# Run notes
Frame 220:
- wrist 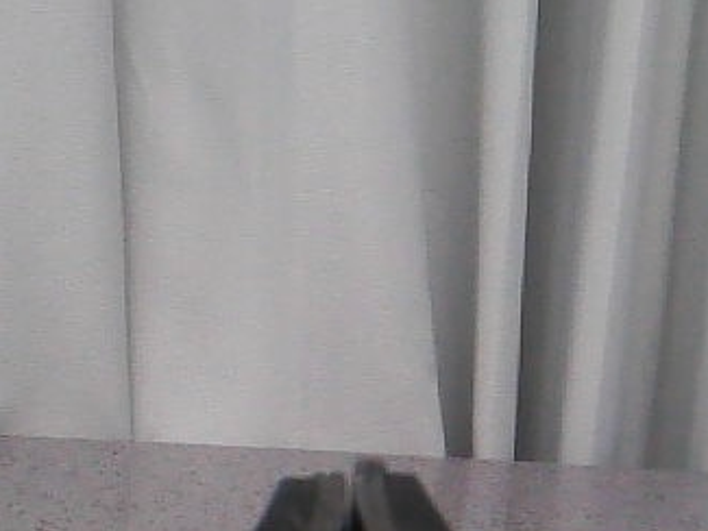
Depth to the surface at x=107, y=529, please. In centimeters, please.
49.7
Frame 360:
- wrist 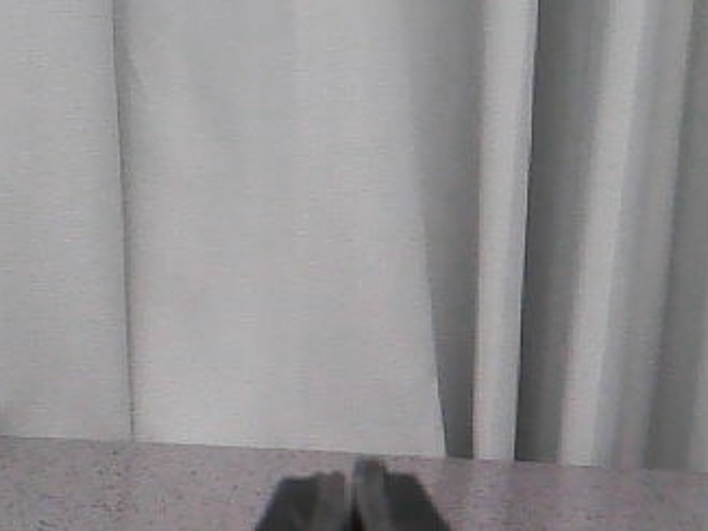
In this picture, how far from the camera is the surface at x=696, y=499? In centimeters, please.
60.0
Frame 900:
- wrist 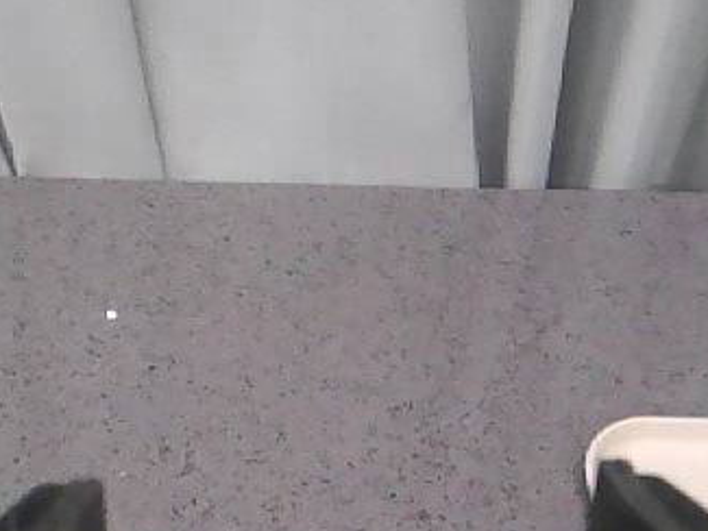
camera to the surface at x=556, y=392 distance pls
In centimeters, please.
52.4
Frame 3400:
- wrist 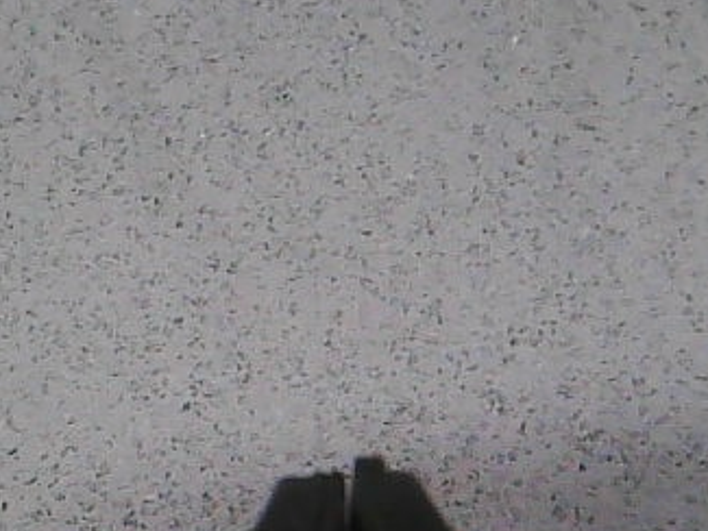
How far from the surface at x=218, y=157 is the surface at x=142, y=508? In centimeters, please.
12.3
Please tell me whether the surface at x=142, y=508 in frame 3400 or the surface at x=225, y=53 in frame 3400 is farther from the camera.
surface at x=225, y=53 in frame 3400
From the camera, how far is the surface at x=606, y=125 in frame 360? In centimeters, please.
65.2
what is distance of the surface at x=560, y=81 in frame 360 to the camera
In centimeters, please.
66.8
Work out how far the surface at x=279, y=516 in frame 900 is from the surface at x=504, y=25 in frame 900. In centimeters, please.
30.9
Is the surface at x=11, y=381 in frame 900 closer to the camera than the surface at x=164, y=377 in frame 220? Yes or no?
Yes
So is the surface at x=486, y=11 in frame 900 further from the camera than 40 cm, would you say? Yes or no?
Yes
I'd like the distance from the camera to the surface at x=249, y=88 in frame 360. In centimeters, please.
63.2
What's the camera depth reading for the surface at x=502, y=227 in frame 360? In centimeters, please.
64.3
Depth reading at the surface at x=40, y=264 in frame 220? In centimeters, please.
61.4
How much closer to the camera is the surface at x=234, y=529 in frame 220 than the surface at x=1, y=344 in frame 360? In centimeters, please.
11.4
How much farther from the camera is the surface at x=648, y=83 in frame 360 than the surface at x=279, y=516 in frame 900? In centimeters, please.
18.5
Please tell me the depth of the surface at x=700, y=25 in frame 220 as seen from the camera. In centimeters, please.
66.7
